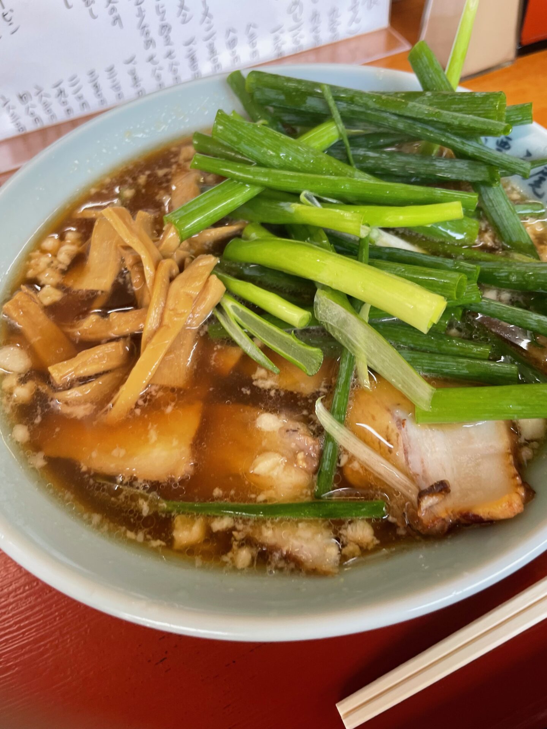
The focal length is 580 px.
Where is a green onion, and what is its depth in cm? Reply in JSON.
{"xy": [332, 185], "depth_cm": 19.3}
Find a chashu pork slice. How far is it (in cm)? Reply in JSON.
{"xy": [437, 461], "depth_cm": 17.6}
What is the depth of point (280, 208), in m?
0.201
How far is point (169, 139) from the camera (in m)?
0.270
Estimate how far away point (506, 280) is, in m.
0.190
